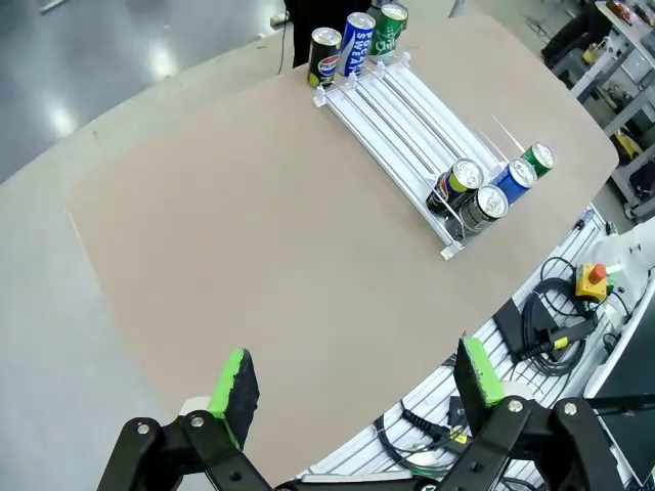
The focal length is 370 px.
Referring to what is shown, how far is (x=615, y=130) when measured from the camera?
161.8cm

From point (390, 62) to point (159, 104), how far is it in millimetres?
1382

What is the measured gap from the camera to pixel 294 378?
50.5 centimetres

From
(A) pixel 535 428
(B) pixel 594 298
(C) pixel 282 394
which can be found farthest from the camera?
(B) pixel 594 298

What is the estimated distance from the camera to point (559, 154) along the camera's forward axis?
2.377 feet

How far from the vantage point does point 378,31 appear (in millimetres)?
638

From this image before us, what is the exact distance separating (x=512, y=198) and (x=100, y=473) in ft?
5.165

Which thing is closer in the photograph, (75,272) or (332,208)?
(332,208)

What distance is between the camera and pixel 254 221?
571 millimetres

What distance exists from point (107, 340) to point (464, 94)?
4.749 feet

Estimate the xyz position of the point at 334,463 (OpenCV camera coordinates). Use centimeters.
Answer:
(1.3, 38.3, 58.8)

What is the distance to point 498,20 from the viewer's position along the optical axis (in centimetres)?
241.1

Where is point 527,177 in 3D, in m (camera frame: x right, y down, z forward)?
(0.304, -0.110, 0.499)

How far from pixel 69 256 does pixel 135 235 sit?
1.109 meters

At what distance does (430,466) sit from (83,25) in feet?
9.740

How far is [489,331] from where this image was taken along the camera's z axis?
28.26 inches

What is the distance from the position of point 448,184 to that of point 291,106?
32.2 cm

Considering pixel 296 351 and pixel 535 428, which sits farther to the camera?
pixel 296 351

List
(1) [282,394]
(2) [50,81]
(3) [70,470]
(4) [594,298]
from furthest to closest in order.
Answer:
(2) [50,81] → (3) [70,470] → (4) [594,298] → (1) [282,394]

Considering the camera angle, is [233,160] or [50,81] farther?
[50,81]

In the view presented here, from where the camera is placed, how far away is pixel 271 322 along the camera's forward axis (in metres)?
0.526

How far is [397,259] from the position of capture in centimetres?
58.4

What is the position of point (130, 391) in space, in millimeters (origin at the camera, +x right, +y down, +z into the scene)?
(-747, 537, 1202)
